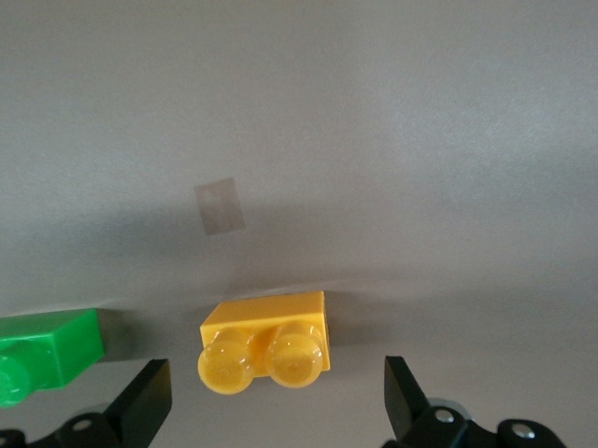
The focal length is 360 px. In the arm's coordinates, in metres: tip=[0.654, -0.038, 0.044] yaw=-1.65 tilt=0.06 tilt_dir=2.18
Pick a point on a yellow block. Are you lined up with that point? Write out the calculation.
Yellow block: pixel (266, 343)
Where the gripper would land: (279, 364)
Error right in the image ~ -0.007 m
Error up in the image ~ 0.002 m
Image right, in the arm's axes = (cos(yaw), sin(yaw)) = (cos(-1.65), sin(-1.65)) = (-0.079, -0.997)
Image up, in the arm's axes = (-sin(yaw), cos(yaw)) = (0.997, -0.079)
Move = error right * image right + error up * image up = -0.007 * (-0.079, -0.997) + 0.002 * (0.997, -0.079) = (0.003, 0.007) m
Target = tip + move = (0.654, -0.038) + (0.003, 0.007) = (0.657, -0.031) m
Distance to move = sqrt(0.003**2 + 0.007**2) = 0.008 m
Lined up (within 0.02 m)? 0.008 < 0.02, so yes
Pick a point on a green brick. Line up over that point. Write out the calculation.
Green brick: pixel (43, 357)
Where the gripper would land: (279, 364)
Error right in the image ~ -0.120 m
Error up in the image ~ -0.003 m
Image right, in the arm's axes = (cos(yaw), sin(yaw)) = (cos(-1.65), sin(-1.65)) = (-0.079, -0.997)
Image up, in the arm's axes = (-sin(yaw), cos(yaw)) = (0.997, -0.079)
Move = error right * image right + error up * image up = -0.120 * (-0.079, -0.997) + (-0.003) * (0.997, -0.079) = (0.006, 0.120) m
Target = tip + move = (0.654, -0.038) + (0.006, 0.120) = (0.660, 0.082) m
Distance to move = sqrt(0.006**2 + 0.120**2) = 0.120 m
Lined up already (within 0.02 m)? 0.120 >= 0.02, so no
